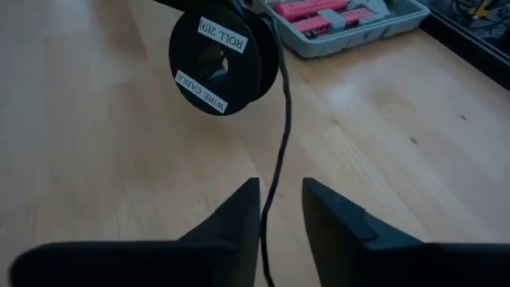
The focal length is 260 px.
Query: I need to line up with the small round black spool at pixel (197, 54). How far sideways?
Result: 0.049 m to the left
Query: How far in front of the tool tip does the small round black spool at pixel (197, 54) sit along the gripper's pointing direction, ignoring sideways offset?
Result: 0.079 m
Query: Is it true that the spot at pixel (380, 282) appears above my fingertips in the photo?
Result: no
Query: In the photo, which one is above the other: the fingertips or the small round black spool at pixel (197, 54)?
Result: the small round black spool at pixel (197, 54)
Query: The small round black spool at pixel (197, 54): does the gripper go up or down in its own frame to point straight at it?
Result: up
